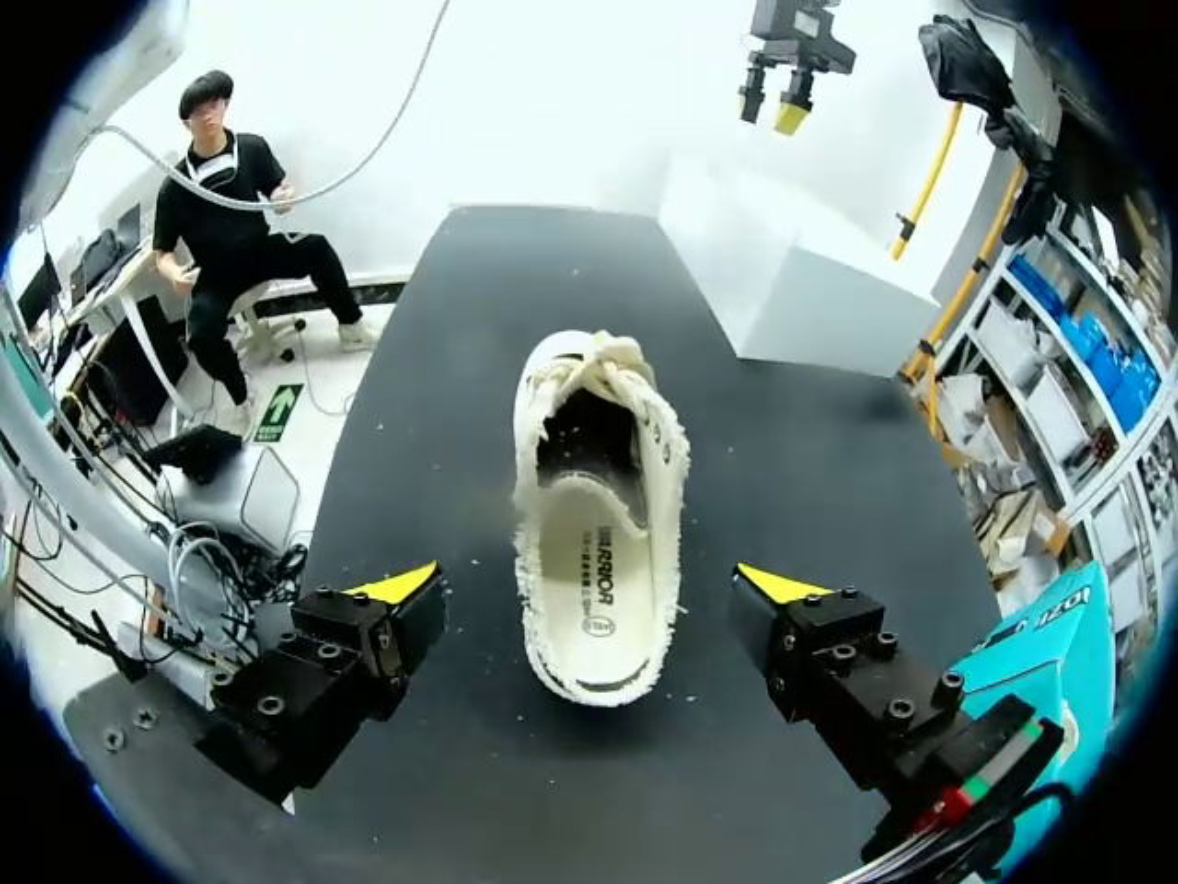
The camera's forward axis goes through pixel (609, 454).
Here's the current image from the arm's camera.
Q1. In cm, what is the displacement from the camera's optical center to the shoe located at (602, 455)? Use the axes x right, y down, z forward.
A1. (0.6, 1.0, 21.6)

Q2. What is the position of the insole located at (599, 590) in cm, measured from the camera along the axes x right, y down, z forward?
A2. (0.4, 8.1, 19.7)

